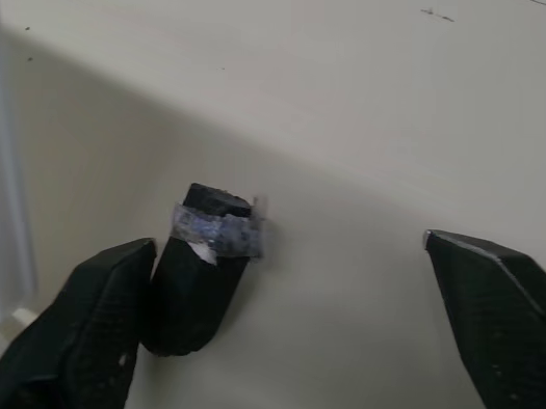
Between the spot at pixel (313,151) and the spot at pixel (114,384), the lens is nearest to the spot at pixel (114,384).
The spot at pixel (463,307) lies at roughly 9 cm from the camera.
Of the spot at pixel (347,253) and the spot at pixel (473,310), the more remote from the camera is the spot at pixel (347,253).
distance from the spot at pixel (473,310) to the spot at pixel (347,253) is roughly 3 cm
The spot at pixel (165,268) is at a depth of 9 cm.
